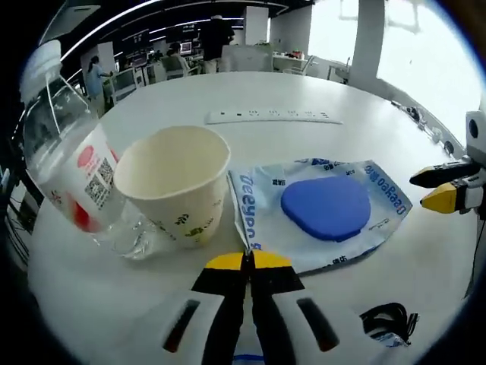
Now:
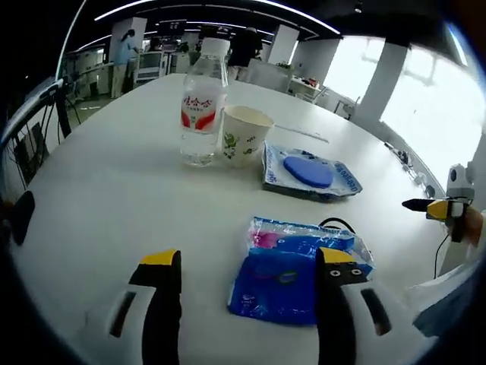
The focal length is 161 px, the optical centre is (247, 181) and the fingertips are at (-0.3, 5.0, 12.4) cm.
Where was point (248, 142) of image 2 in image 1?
[181, 225]
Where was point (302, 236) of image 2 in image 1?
out of view
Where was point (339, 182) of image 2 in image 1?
[378, 205]
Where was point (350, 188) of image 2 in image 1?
[396, 209]
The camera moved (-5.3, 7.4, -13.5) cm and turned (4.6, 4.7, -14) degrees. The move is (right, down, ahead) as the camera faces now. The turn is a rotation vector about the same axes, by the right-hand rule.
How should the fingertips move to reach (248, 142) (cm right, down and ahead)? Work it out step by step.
Match in image 1: (181, 225)
Lens distortion: small
Without the rotation = (181, 225) rotated by (-4.6, -4.7, 14) degrees = (152, 221)
Parallax in x = 152 - 248 = -96 px
Pixels from centre = 152 - 247 = -95 px
Depth = (focal length × move right - pixels from centre × move ahead) / parallax = (161 × (-5.3) - (-95) × (-13.5)) / (-96) = (-853.3 - 1282.5) / (-96) = -2135.8 / (-96) = 22.2 cm
Right of the camera = (x - centre x) × depth / focal length = (248 - 247) × 22.2 / 161 = 0.1 cm
Down from the camera = (y - centre y) × depth / focal length = (142 - 181) × 22.2 / 161 = -5.4 cm
Offset = (right, down, depth) - fingertips = (0.1, -5.4, 22.2) - (-0.3, 5.0, 12.4) = (0.4, -10.4, 9.8) cm
Between the fingers? no
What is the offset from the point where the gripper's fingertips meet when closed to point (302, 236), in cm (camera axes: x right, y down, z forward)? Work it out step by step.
Match in image 1: out of view, so can't triangulate
Depth by eye ≈ 15.0 cm
Right of the camera ≈ 5.6 cm
Down from the camera ≈ 5.6 cm
Offset = (right, down, depth) - fingertips = (5.6, 5.6, 15.0) - (-0.3, 5.0, 12.4) = (5.9, 0.6, 2.6) cm
Between the fingers? no
